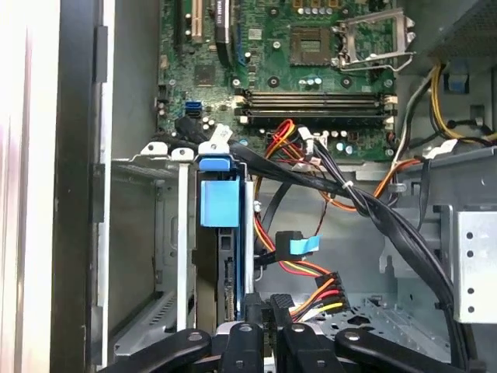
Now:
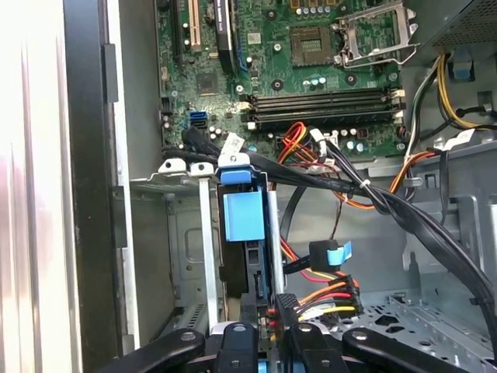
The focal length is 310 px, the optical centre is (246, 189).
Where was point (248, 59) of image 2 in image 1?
[247, 54]
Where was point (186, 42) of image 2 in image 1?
[187, 32]
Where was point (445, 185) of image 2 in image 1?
[425, 192]
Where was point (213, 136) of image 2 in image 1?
[205, 127]
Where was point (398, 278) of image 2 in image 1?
[376, 281]
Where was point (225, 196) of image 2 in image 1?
[203, 182]
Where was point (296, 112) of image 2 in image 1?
[289, 109]
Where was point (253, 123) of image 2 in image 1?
[245, 117]
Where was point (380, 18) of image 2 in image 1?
[380, 24]
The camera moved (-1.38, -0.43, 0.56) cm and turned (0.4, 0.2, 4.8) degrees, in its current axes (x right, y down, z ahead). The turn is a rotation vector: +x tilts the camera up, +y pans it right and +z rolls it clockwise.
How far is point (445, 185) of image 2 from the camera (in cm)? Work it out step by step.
In image 1: (425, 192)
Lens distortion: small
Corrected for the turn = (425, 192) rotated by (-0.4, -0.2, -4.8) degrees = (423, 179)
Disparity in x = 423 − 445 = -22 px
Pixels from centre = 423 − 246 = 177 px
Depth = (focal length × move right − pixels from centre × move ahead) / disparity = (310 × (-1.38) − 177 × 0.56) / (-22) = (-427.8 − 99.12) / (-22) = -526.92 / (-22) = 24.0 cm
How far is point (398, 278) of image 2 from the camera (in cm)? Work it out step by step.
In image 1: (376, 281)
Lens distortion: small
Corrected for the turn = (376, 281) rotated by (-0.4, -0.2, -4.8) degrees = (382, 272)
Disparity in x = 382 − 398 = -16 px
Pixels from centre = 382 − 246 = 136 px
Depth = (focal length × move right − pixels from centre × move ahead) / disparity = (310 × (-1.38) − 136 × 0.56) / (-16) = (-427.8 − 76.16) / (-16) = -503.96 / (-16) = 31.5 cm
